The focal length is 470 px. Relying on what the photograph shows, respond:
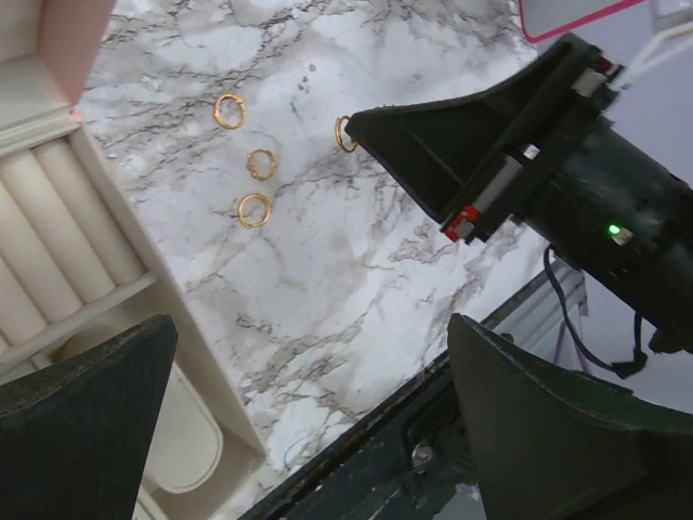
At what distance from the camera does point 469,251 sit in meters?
0.486

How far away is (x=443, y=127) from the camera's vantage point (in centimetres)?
24.0

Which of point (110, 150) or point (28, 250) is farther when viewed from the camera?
point (110, 150)

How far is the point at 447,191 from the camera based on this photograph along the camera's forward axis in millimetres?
245

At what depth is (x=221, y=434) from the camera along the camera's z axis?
0.657 ft

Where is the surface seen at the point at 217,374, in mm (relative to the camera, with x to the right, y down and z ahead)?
(-56, 49, 199)

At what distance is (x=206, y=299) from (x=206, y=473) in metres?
0.114

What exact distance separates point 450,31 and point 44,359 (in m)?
0.436

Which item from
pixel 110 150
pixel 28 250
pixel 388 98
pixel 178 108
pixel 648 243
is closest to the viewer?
pixel 28 250

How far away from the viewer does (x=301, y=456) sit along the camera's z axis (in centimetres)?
34.1

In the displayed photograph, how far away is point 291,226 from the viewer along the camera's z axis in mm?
327

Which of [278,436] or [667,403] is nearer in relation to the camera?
[278,436]

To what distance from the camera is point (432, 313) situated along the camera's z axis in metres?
0.446

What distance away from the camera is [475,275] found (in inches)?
19.58

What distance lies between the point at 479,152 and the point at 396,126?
47mm

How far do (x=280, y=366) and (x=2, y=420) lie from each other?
0.263m

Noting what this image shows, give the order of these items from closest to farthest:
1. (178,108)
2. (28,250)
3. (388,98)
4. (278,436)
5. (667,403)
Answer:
1. (28,250)
2. (178,108)
3. (278,436)
4. (388,98)
5. (667,403)

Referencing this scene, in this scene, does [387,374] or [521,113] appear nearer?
[521,113]

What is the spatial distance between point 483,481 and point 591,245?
137mm

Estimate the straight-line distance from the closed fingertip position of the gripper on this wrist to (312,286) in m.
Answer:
0.194

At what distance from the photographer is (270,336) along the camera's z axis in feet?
1.042

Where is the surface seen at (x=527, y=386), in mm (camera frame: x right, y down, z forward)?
(34, 24, 89)

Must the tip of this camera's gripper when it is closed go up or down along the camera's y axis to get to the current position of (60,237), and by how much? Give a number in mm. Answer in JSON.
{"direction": "up", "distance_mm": 29}

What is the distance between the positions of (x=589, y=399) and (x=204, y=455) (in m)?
0.165

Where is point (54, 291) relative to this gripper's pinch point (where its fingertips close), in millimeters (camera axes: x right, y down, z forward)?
(-94, -9, 17)

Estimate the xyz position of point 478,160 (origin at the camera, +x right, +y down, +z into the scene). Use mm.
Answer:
(65, -49, 234)

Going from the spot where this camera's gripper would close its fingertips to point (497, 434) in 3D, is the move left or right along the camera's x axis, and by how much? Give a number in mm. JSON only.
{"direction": "right", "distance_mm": 46}
